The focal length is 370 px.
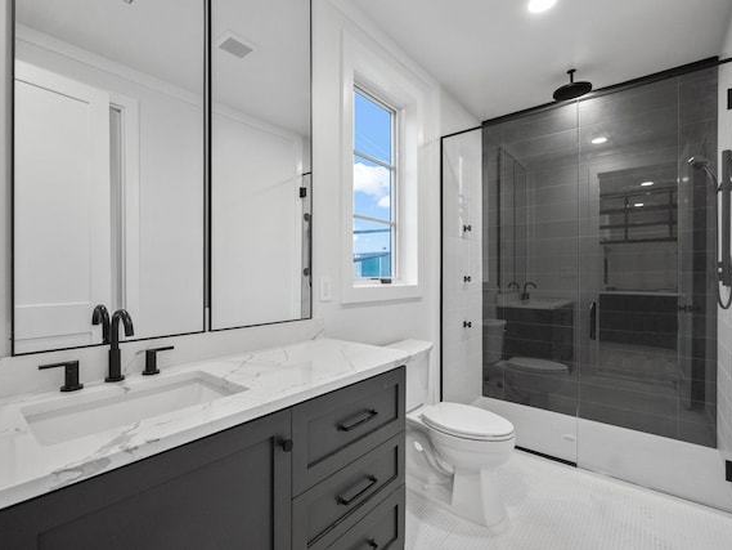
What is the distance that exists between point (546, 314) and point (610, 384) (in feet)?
1.90

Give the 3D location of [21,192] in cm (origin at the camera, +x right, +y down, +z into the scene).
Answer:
(-92, -22, 98)

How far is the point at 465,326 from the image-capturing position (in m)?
2.85

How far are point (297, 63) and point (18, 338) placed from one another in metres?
1.47

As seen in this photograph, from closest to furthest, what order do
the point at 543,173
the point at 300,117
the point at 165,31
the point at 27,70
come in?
the point at 27,70 < the point at 165,31 < the point at 300,117 < the point at 543,173

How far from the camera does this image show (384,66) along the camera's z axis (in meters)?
2.20

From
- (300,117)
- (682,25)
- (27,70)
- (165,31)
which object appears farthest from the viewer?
(682,25)

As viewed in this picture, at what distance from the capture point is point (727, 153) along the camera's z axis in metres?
1.84

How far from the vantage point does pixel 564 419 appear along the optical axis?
8.13 feet

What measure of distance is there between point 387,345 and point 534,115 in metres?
1.88

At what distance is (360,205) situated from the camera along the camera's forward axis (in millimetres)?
2217

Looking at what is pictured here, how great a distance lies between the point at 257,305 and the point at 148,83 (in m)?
0.87

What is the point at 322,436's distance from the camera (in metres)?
1.05

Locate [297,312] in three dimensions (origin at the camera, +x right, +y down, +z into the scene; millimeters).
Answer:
(-308, 168, 1663)

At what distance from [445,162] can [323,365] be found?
2.03m

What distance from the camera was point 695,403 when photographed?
2115 mm

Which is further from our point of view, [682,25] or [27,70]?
[682,25]

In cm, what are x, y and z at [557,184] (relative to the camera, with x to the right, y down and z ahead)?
(136, -64, 261)

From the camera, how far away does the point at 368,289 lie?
2.03 m

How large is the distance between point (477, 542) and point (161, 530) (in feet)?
4.72

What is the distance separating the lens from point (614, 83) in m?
2.70

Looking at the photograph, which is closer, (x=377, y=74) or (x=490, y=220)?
(x=377, y=74)

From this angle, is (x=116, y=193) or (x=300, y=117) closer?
(x=116, y=193)
